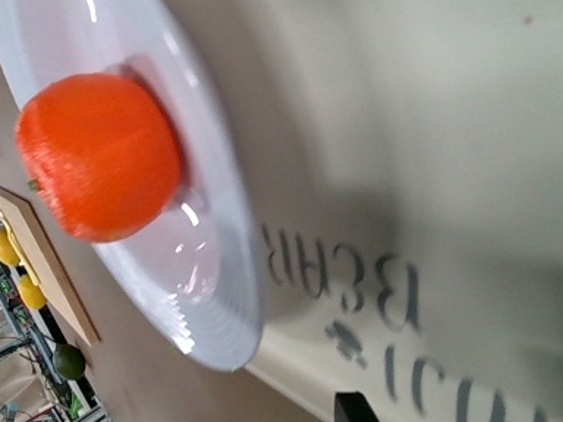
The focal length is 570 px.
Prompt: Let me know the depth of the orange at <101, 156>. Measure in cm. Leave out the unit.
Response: 21.9

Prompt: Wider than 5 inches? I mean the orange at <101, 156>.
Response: no

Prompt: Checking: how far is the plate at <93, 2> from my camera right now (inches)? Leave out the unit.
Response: 9.8

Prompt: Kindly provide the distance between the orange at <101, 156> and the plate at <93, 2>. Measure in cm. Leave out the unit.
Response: 7.6

